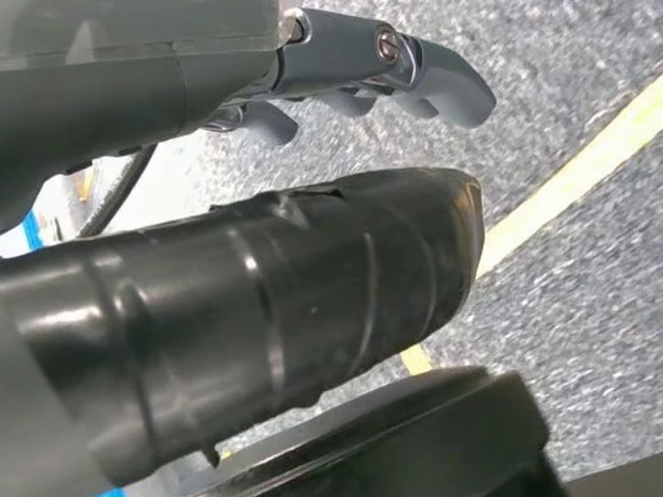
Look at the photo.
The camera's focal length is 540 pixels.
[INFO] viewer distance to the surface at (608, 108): 27.6 centimetres
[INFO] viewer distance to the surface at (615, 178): 28.0 centimetres
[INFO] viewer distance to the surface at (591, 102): 28.2 centimetres
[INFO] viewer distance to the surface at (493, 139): 32.9 centimetres
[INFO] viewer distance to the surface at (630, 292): 28.5 centimetres
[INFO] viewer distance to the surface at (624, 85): 26.9 centimetres
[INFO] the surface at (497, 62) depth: 31.8 centimetres
